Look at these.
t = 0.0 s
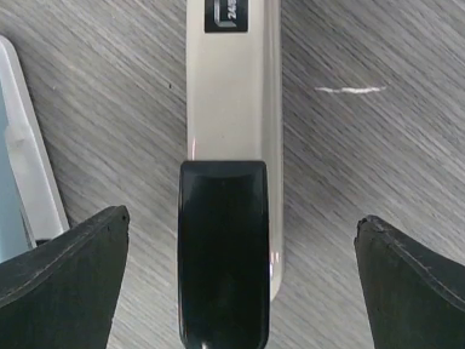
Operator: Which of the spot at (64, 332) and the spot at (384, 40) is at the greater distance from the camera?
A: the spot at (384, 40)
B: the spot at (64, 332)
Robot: A
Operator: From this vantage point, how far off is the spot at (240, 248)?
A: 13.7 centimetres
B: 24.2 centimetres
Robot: A
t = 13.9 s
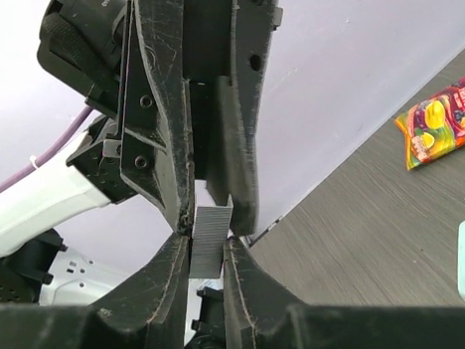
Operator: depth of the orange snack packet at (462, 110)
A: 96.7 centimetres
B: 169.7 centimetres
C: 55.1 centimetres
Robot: C
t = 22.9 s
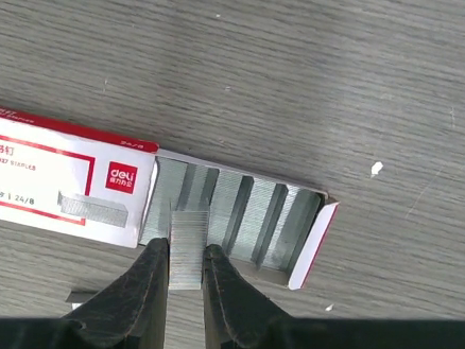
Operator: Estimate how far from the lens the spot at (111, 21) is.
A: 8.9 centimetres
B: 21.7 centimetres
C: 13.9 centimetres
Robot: C
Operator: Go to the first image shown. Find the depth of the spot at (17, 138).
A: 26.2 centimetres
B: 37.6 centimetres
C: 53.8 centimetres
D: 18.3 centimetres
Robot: D
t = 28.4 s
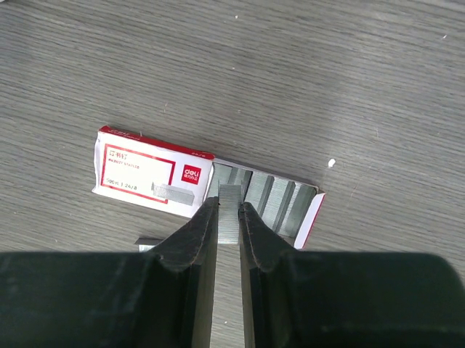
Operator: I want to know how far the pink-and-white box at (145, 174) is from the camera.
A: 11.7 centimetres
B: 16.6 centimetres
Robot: B
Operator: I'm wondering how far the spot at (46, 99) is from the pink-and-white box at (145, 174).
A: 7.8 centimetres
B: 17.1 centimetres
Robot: A
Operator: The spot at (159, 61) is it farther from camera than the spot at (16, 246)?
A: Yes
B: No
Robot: B
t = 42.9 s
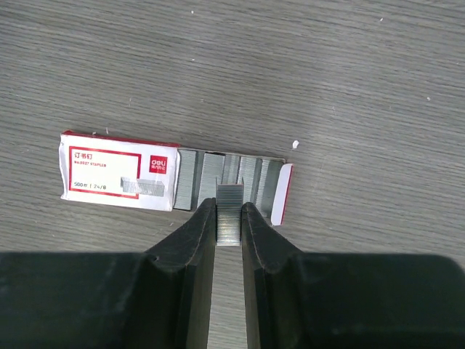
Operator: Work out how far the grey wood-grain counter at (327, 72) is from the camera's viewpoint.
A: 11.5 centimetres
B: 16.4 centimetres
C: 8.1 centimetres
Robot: B
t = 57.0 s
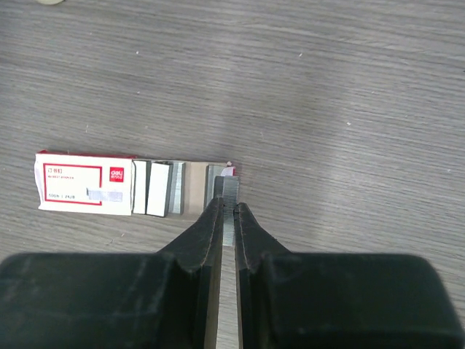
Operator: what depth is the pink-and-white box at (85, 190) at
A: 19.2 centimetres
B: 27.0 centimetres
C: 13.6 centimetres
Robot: A
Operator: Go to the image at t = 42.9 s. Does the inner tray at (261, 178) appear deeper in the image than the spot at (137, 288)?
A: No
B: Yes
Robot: B
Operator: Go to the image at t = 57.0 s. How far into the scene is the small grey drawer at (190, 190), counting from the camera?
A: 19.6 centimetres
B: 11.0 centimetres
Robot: A
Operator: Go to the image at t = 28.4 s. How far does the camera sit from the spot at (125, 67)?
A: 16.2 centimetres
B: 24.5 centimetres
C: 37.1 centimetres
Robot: A
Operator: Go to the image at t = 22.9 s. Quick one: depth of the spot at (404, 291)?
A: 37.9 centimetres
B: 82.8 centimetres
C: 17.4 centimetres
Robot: C
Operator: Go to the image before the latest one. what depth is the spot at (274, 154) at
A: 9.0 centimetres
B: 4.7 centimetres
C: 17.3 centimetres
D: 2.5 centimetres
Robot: C
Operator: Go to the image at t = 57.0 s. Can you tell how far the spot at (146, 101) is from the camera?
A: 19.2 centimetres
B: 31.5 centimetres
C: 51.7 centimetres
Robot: A
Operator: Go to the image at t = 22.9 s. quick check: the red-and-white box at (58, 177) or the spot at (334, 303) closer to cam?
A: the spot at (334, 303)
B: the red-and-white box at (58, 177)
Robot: B
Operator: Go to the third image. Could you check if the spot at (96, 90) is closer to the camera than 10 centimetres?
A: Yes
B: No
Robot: B
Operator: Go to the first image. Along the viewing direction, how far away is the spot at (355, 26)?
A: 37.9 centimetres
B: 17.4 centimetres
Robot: B
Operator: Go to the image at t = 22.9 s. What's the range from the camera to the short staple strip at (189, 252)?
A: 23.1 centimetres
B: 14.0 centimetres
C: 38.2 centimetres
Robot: B
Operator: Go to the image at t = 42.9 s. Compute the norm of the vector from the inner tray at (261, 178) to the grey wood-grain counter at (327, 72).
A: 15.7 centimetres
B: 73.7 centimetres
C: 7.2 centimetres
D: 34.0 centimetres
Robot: C
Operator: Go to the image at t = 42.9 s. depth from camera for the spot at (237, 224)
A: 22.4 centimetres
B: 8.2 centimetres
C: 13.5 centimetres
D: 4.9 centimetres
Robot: C
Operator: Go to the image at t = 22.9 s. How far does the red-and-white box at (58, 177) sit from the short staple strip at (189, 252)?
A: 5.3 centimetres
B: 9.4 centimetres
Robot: A
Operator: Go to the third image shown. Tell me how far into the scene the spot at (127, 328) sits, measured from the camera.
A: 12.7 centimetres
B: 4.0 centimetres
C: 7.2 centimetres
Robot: C
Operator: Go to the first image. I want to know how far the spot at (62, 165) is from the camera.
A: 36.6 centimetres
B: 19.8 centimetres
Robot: B
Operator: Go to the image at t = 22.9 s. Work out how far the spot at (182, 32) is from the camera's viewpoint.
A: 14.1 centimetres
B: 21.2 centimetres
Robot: A
